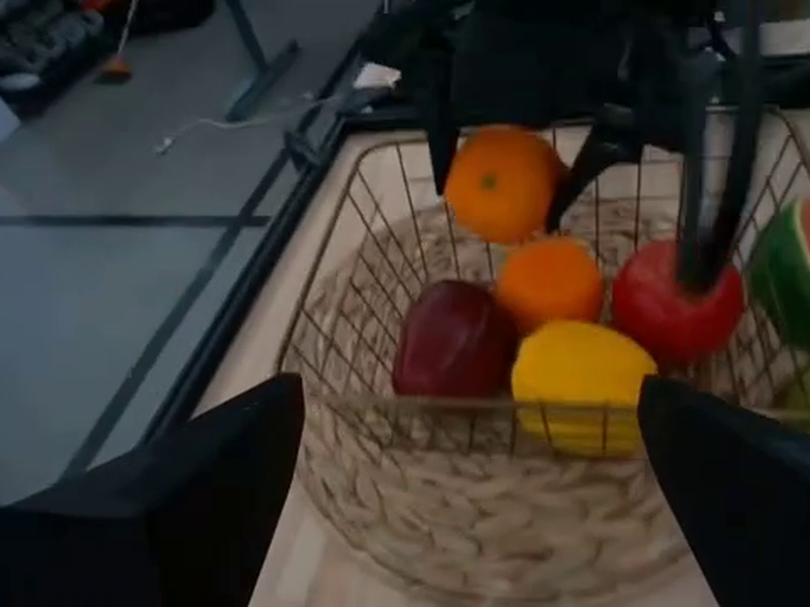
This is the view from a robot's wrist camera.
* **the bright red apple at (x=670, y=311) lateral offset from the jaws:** Right by 13.4cm.
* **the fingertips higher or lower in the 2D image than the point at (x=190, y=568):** Higher.
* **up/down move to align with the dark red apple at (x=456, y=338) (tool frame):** Down by 8.2cm.
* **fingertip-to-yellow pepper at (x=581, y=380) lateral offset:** Right by 7.4cm.
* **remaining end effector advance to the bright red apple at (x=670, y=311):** 21.6cm.
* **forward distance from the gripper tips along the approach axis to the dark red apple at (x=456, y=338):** 22.7cm.
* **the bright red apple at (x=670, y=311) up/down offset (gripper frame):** Down by 5.9cm.
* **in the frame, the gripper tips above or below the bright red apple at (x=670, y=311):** Below.
